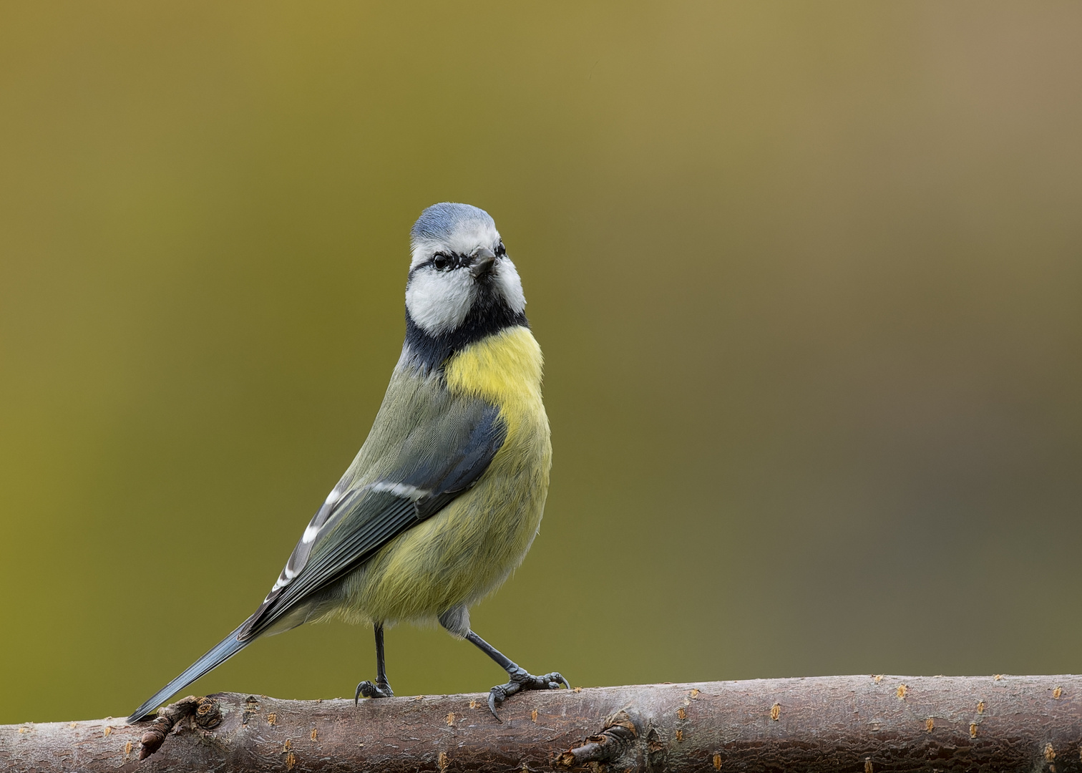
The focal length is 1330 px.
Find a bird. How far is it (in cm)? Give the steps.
Location: (427, 467)
Edges: (354, 701), (492, 220)
Span in pixels = √((492 - 354)² + (701 - 220)²) = 500 px
Real span ≈ 9.3 cm
Distance from the camera = focal length · real span / span in pixels = 1330 · 9.3 / 500 = 24.7 cm
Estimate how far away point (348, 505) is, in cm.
24.8
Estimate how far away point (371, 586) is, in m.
0.241
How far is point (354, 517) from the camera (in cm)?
24.5
